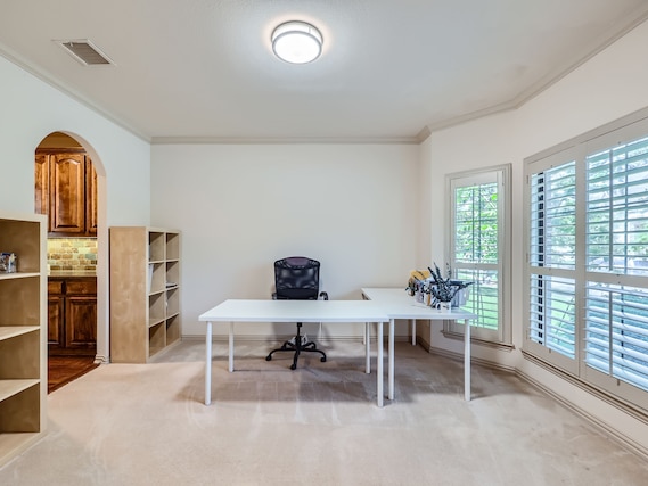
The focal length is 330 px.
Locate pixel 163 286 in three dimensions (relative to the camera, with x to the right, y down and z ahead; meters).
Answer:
(-1.94, 0.52, 3.93)

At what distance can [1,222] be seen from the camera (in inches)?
84.8

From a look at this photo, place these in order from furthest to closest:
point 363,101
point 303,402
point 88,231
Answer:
1. point 88,231
2. point 363,101
3. point 303,402

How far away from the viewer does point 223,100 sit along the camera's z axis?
10.7ft

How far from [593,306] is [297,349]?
8.41 ft

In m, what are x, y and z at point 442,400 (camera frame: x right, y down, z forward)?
(0.97, 1.29, 2.75)

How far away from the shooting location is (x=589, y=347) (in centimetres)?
244

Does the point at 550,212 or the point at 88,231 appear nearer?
the point at 550,212

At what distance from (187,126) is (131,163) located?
2.69 feet

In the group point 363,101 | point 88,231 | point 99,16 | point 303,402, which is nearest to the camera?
point 99,16

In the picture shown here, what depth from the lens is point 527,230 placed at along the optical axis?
3140mm

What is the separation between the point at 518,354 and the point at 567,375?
2.00 ft

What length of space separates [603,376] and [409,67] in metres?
2.65

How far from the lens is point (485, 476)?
187 centimetres

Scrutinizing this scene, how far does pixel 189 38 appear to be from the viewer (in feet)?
7.36

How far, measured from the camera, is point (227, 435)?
7.23ft

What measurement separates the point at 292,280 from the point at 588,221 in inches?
109

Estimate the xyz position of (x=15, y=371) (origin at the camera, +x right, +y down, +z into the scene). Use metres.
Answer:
(-2.05, 0.86, 2.14)

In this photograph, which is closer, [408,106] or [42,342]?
[42,342]

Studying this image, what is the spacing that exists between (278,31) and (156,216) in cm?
314

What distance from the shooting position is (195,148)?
14.4ft

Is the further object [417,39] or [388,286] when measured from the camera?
[388,286]

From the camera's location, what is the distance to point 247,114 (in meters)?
3.60
